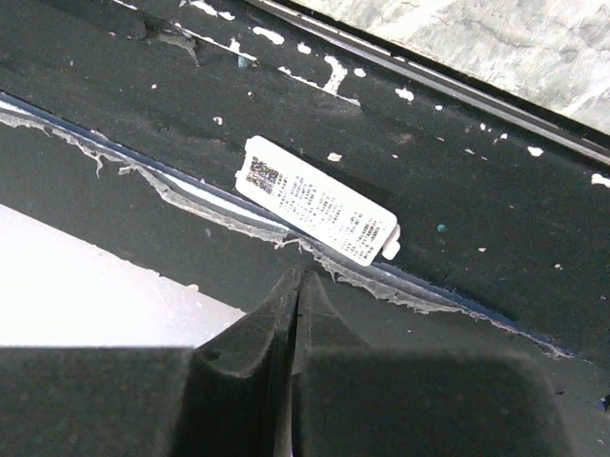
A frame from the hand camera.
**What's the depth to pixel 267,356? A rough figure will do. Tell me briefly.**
About 73 millimetres.

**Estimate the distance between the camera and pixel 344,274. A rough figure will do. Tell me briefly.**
About 156 millimetres from the camera.

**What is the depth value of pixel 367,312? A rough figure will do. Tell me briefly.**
Somewhere near 162 millimetres.

